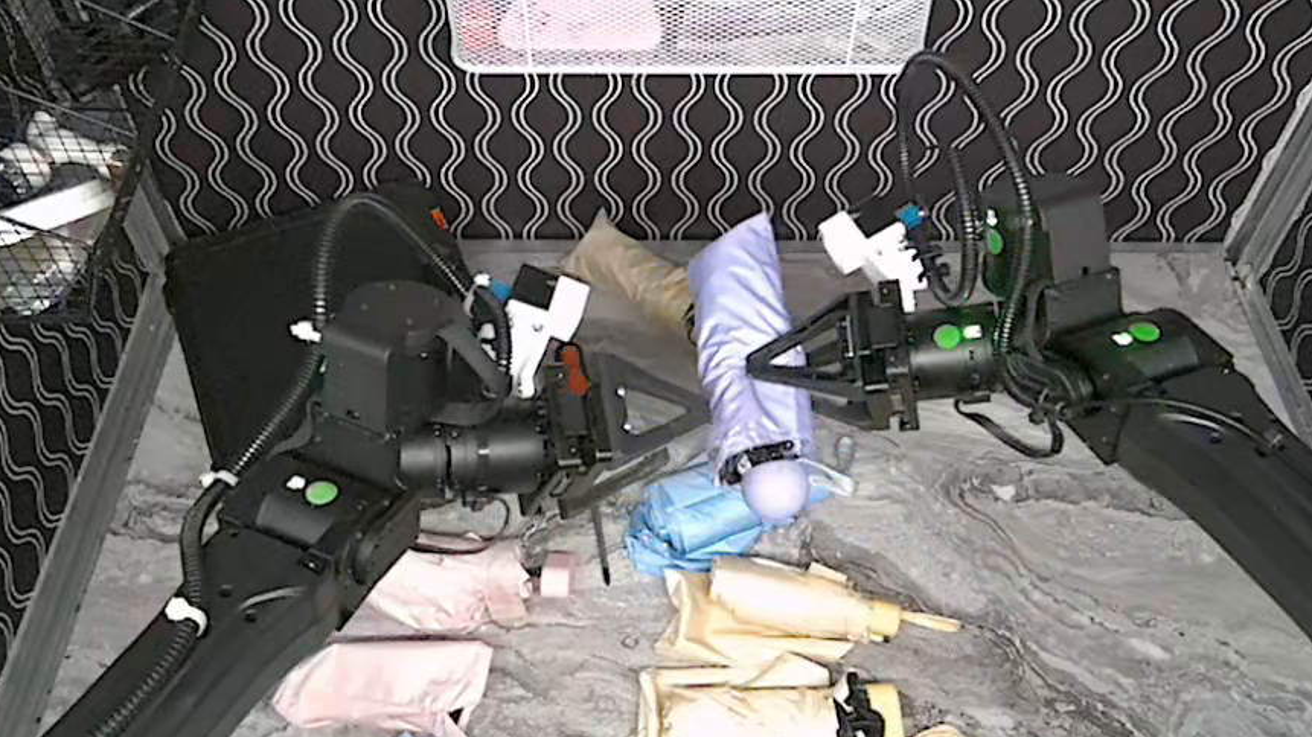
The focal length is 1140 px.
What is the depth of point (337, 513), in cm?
56.3
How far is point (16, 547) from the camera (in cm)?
99.2
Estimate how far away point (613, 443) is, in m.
0.632
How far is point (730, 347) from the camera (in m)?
0.727
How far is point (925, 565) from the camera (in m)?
0.996
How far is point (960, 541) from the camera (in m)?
1.007
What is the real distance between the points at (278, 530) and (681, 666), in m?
0.459
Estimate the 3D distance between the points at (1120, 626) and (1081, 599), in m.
0.037
